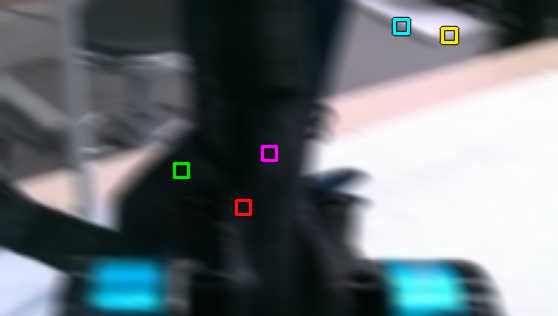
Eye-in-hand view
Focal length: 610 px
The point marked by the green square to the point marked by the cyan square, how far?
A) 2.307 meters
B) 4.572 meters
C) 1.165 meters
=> A
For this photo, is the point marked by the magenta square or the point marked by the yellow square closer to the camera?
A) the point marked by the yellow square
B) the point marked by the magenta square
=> B
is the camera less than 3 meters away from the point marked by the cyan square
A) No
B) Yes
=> B
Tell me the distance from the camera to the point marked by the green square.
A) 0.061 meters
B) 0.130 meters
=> B
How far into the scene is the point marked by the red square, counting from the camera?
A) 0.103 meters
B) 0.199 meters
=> A
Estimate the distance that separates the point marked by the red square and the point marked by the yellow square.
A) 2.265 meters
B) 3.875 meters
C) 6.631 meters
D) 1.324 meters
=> A
